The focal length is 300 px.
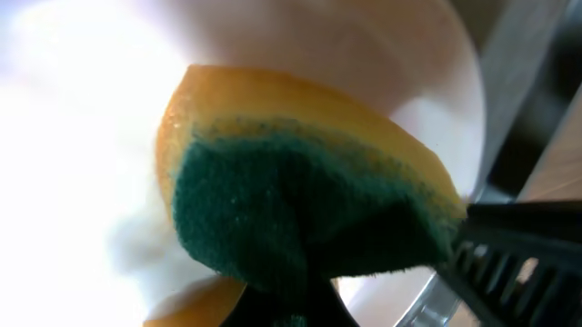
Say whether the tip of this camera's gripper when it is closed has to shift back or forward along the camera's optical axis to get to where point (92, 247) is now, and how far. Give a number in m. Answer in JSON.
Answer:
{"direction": "back", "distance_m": 0.019}

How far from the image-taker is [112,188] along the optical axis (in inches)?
2.85

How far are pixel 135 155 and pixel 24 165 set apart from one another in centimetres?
2.1

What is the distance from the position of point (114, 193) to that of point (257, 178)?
0.04 m

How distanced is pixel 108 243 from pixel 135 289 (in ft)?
0.06

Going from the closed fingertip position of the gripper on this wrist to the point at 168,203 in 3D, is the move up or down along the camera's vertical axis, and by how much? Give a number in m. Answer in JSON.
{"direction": "up", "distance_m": 0.023}

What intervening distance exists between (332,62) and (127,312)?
9.9 cm

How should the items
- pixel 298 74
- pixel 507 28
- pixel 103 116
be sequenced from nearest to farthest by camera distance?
pixel 103 116 → pixel 298 74 → pixel 507 28

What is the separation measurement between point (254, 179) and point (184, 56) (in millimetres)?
34

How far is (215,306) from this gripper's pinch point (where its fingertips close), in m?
0.03

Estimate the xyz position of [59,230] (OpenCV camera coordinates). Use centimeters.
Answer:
(-5.6, 1.6, 7.1)

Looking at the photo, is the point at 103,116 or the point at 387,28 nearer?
the point at 103,116

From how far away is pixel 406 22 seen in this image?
0.09m

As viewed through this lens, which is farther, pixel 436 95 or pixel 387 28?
pixel 436 95

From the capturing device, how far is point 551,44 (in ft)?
0.43

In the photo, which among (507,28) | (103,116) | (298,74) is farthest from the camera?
(507,28)

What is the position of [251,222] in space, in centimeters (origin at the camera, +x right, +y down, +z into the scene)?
(-1.1, 1.5, 7.9)

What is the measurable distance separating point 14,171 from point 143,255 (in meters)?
0.04

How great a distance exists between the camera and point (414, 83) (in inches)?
4.17

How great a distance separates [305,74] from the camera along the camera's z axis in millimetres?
85

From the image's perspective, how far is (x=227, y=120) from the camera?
0.244ft

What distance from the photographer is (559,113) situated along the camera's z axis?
167mm

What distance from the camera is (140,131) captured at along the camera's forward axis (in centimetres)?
7.0

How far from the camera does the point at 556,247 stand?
85mm

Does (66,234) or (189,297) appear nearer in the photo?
(66,234)

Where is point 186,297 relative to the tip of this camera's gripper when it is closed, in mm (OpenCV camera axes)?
(-35, 12, 5)

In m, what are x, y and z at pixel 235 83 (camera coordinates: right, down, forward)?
(-0.014, -0.021, 0.075)
